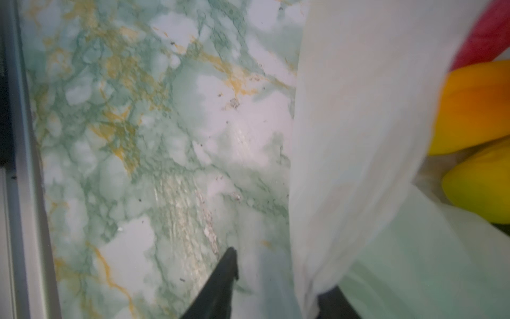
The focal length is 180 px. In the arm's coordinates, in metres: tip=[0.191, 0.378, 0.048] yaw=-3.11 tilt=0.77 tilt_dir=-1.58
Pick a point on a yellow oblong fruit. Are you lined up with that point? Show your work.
Yellow oblong fruit: at (473, 114)
Going straight down, the gripper lands at: (265, 244)
Error right in the picture ≈ 0.138 m
Error up in the picture ≈ 0.078 m
Picture right, in the arm's axes = (cos(yaw), sin(yaw)) = (cos(-3.11), sin(-3.11)) = (-1.000, -0.032)
Picture up, in the arm's axes = (-sin(yaw), cos(yaw)) = (0.032, -1.000)
Move = error right × picture right + error up × picture up = 0.138 × (-1.000, -0.032) + 0.078 × (0.032, -1.000) = (-0.136, -0.082) m
New position = tip + move = (0.191, 0.378) + (-0.136, -0.082) = (0.055, 0.296) m
Distance to move = √((-0.136)² + (-0.082)²) = 0.159 m
Lined up (within 0.02 m)? 0.159 ≥ 0.02, so no
